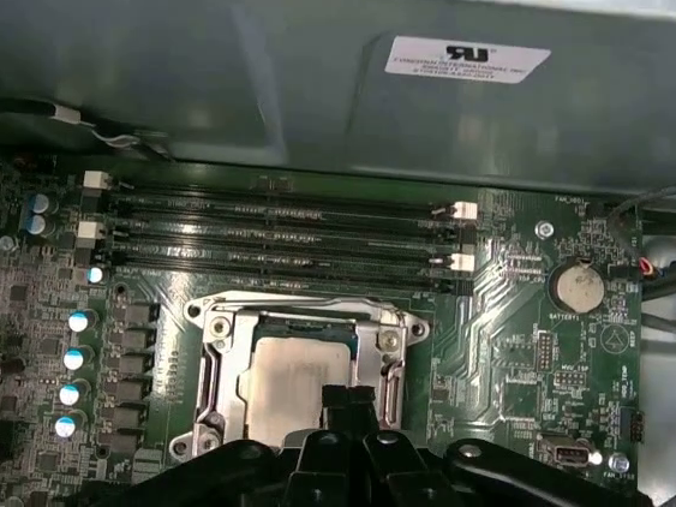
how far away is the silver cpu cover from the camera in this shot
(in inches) 7.6 in
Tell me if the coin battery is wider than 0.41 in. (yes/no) Yes
